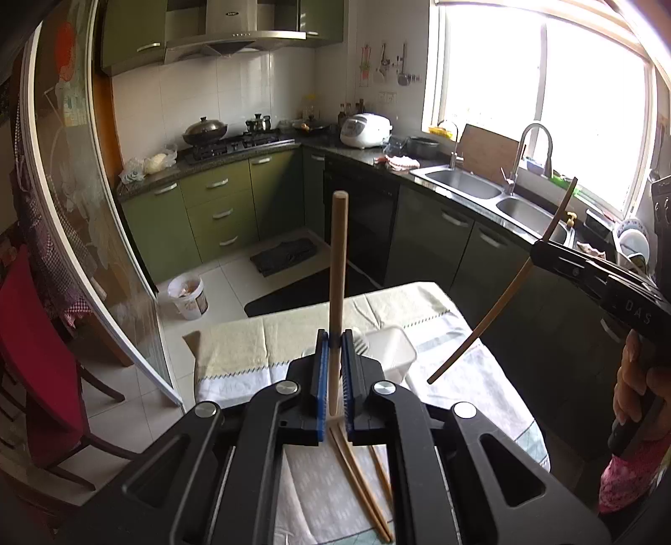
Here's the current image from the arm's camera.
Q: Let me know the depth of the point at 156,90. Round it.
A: 4 ft
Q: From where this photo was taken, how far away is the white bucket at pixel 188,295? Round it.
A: 4 ft
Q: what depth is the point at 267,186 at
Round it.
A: 6 ft
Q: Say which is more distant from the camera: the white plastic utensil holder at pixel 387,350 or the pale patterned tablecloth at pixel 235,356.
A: the pale patterned tablecloth
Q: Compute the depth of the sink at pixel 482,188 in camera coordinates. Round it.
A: 4 ft
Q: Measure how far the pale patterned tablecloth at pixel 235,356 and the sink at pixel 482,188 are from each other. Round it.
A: 4 ft
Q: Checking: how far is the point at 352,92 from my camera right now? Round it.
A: 6 ft
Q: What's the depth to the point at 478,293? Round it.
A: 3 ft
